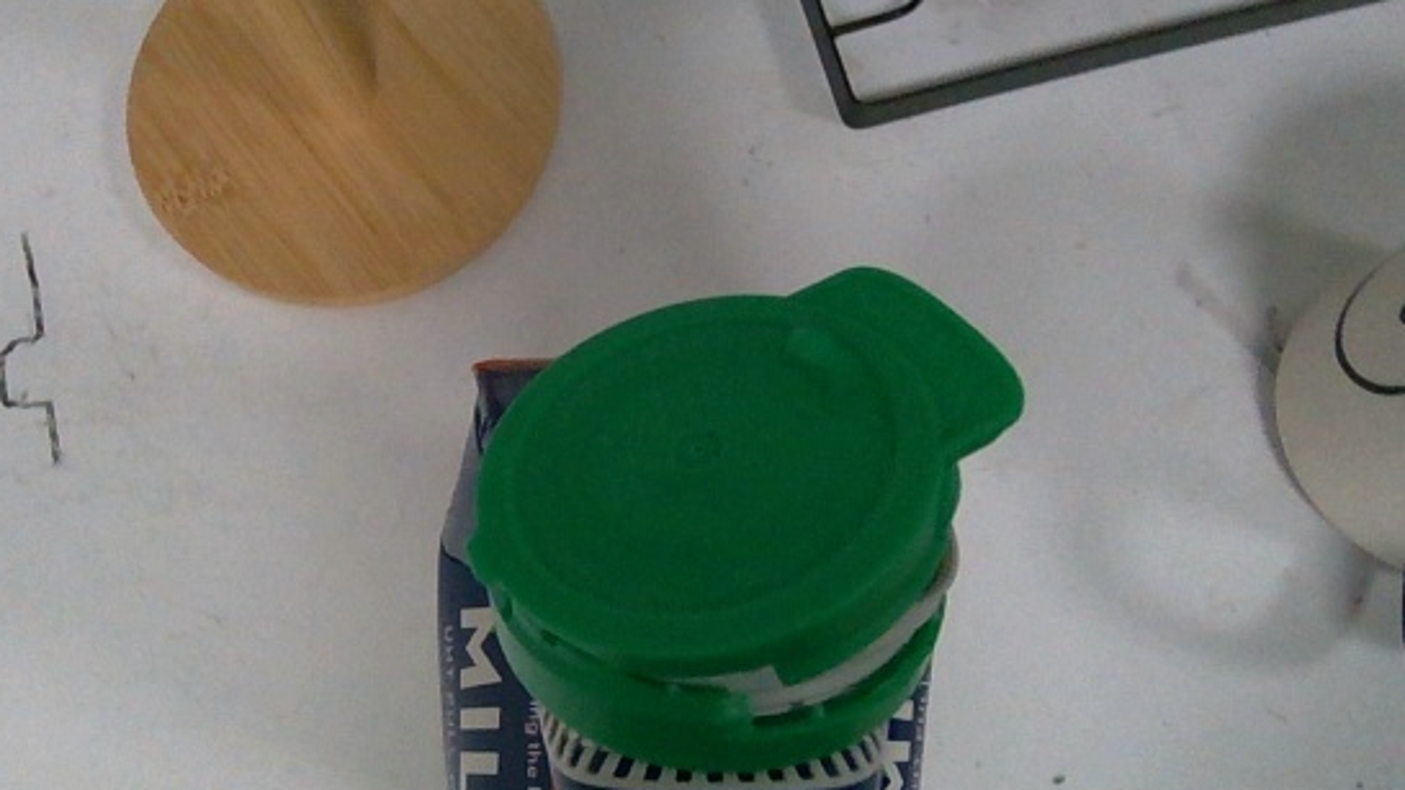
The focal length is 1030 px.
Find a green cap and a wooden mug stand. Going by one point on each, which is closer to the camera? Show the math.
Green cap: pixel (729, 474), depth ~ 6.4 cm
Wooden mug stand: pixel (343, 104), depth ~ 28.1 cm
Depths: 6.4 < 28.1
Answer: green cap
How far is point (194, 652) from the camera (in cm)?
27.6
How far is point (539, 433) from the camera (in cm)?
6.8
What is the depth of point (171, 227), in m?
0.289
